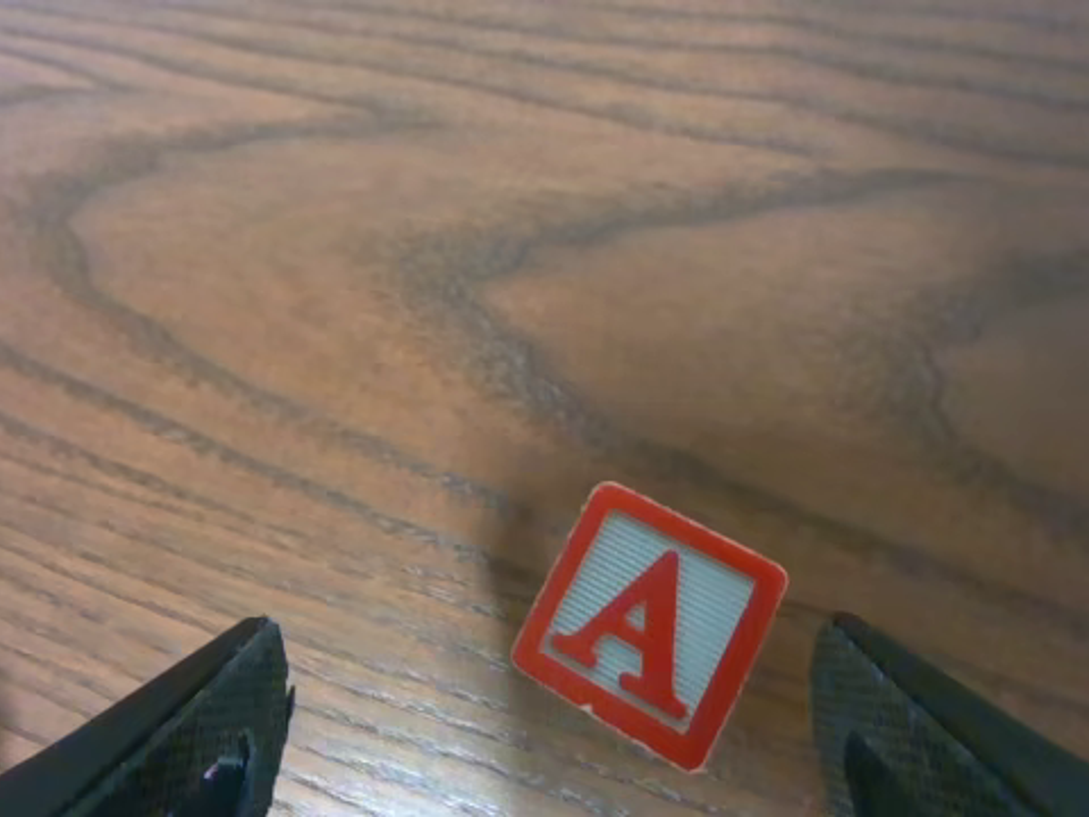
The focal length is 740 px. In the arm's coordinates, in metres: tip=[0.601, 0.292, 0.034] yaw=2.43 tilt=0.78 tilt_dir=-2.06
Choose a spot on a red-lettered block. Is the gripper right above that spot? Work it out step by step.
Red-lettered block: at (652, 613)
Spot straight below the gripper: (541, 675)
Error right in the image ≈ 0.015 m
Error up in the image ≈ 0.007 m
Image right, in the arm's axes = (cos(yaw), sin(yaw)) = (cos(2.43), sin(2.43)) = (-0.757, 0.653)
Image up, in the arm's axes = (-sin(yaw), cos(yaw)) = (-0.653, -0.757)
Move = error right * image right + error up * image up = 0.015 * (-0.757, 0.653) + 0.007 * (-0.653, -0.757) = (-0.016, 0.004) m
New position = tip + move = (0.601, 0.292) + (-0.016, 0.004) = (0.585, 0.296) m
Distance to move = sqrt((-0.016)^2 + 0.004^2) = 0.016 m
Lined up (within 0.02 m)? 0.016 < 0.02, so yes
